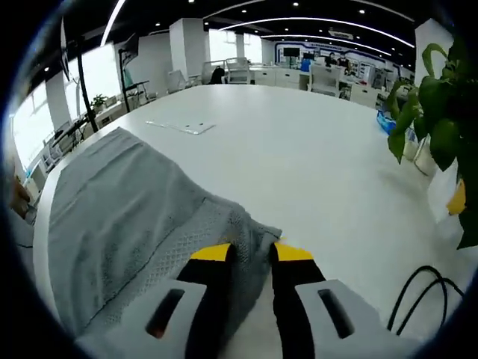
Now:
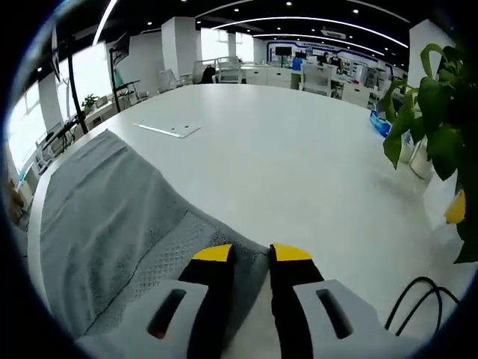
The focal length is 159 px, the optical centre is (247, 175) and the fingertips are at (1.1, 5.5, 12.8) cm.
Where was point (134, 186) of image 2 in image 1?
[153, 177]
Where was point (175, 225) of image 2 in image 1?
[194, 212]
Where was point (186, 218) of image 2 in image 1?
[204, 205]
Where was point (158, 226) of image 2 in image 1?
[177, 213]
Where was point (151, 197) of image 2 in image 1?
[171, 186]
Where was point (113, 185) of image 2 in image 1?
[129, 177]
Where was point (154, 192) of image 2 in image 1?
[173, 182]
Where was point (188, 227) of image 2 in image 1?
[207, 213]
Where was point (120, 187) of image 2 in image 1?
[137, 178]
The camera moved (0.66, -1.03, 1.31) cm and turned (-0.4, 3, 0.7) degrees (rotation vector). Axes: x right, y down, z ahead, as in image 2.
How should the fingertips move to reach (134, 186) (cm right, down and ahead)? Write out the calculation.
Same point in image 1: (153, 177)
Lens distortion: too large to triangulate
Depth by eye ≈ 17.7 cm
Right of the camera ≈ -15.4 cm
Down from the camera ≈ 1.5 cm
From the fingertips = (right, down, depth) − fingertips = (-15.4, 1.5, 17.7) − (1.1, 5.5, 12.8) = (-16.5, -4.0, 4.9) cm
Between the fingers? no
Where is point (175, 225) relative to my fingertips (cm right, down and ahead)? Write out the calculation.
Same point in image 1: (194, 212)
Lens distortion: too large to triangulate
Depth by eye ≈ 13.8 cm
Right of the camera ≈ -6.9 cm
Down from the camera ≈ 4.9 cm
From the fingertips = (right, down, depth) − fingertips = (-6.9, 4.9, 13.8) − (1.1, 5.5, 12.8) = (-8.0, -0.6, 1.0) cm
Between the fingers? no
